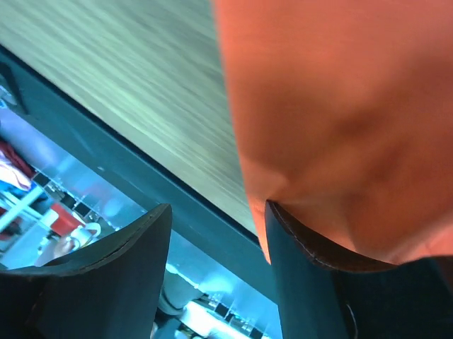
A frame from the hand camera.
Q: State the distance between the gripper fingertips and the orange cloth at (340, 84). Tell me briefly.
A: 0.091m from the fingertips.
